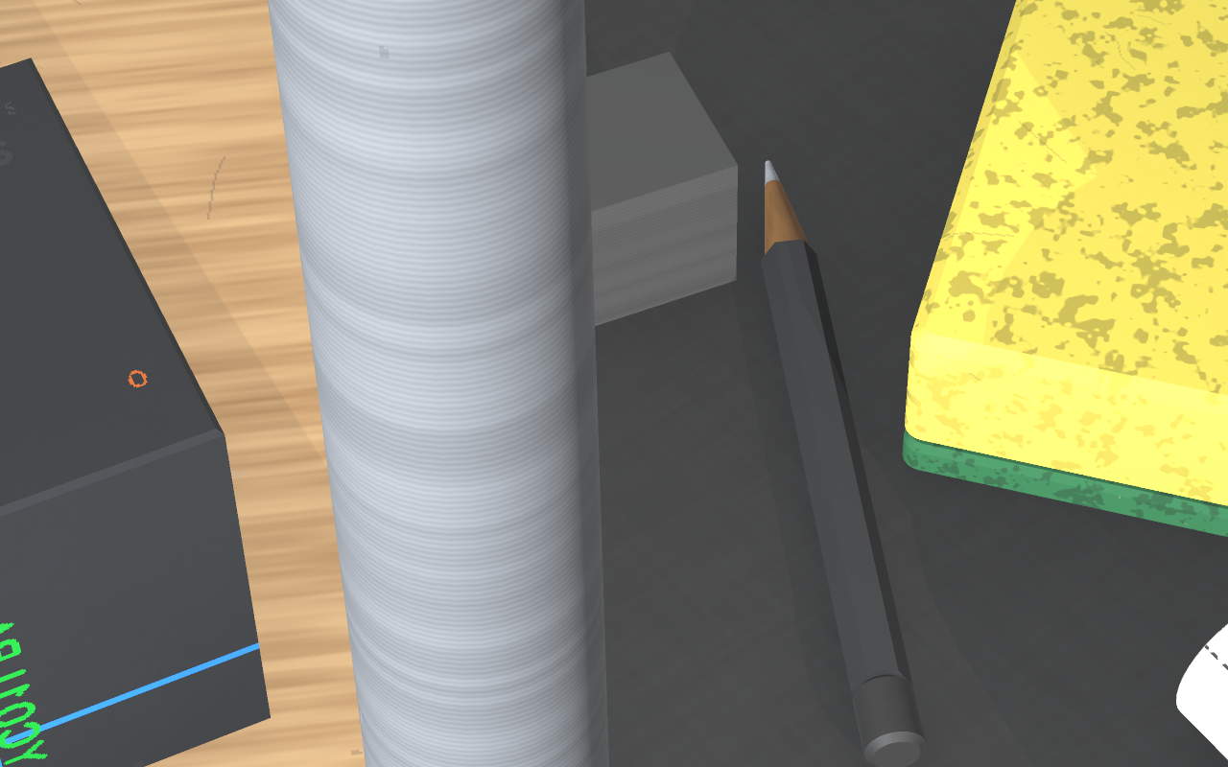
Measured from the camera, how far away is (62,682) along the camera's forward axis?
45.2 cm

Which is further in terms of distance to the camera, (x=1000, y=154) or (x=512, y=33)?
(x=1000, y=154)

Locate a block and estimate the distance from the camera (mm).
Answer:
[656, 190], 517 mm

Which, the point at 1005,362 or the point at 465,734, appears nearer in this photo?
the point at 465,734

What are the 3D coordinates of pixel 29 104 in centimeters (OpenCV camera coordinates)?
(-7.7, -3.7, 46.7)

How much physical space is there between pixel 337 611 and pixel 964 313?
97mm

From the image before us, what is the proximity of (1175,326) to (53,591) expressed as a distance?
16.2 centimetres

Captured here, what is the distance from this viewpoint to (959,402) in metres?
0.500

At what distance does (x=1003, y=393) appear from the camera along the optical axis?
496mm

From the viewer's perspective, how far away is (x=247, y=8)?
568mm

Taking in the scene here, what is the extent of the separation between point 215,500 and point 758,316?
0.122 m

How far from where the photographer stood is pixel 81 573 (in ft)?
1.438

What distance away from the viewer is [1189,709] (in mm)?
476

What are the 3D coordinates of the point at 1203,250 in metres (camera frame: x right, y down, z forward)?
(0.084, -0.019, 0.503)

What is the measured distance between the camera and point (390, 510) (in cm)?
25.4

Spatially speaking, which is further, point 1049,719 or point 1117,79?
point 1117,79

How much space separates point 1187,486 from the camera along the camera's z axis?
1.640ft

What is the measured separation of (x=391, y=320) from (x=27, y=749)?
23.7 centimetres
